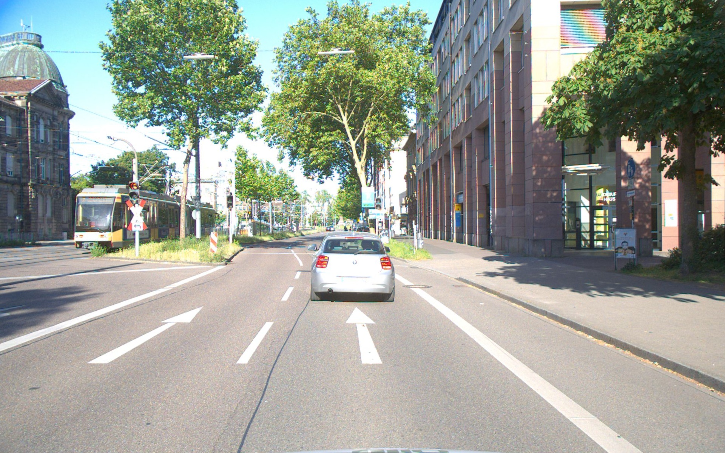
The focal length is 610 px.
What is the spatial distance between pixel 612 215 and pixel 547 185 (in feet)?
23.5

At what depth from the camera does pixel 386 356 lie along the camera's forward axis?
24.4ft

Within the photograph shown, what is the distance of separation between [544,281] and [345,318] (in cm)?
784

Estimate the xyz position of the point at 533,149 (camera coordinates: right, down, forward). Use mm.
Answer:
(7168, -3046, 26455)

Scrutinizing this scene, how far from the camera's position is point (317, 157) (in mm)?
58744

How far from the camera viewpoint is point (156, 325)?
9.49 metres

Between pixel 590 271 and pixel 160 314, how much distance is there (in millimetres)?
13129

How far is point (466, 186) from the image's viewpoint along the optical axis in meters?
43.3

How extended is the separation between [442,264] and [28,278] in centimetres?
1513

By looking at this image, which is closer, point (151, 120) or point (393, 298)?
point (393, 298)

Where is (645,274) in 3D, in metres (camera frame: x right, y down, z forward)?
(7.58, 1.35, 16.65)

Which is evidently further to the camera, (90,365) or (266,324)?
(266,324)

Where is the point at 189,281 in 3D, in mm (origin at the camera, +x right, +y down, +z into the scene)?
(-4969, 1561, 16968)

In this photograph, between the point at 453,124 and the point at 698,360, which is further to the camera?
the point at 453,124

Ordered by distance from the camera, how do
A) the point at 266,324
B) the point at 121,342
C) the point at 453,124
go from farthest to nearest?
the point at 453,124
the point at 266,324
the point at 121,342

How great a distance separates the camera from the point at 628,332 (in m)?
8.51

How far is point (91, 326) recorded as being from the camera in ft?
29.9

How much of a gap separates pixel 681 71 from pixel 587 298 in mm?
5187

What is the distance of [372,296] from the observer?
1242cm

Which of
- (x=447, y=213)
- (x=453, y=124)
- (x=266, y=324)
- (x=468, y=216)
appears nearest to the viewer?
(x=266, y=324)

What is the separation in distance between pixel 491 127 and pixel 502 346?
27.8m

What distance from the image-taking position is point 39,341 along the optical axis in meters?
8.14

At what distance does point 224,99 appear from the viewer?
105 feet
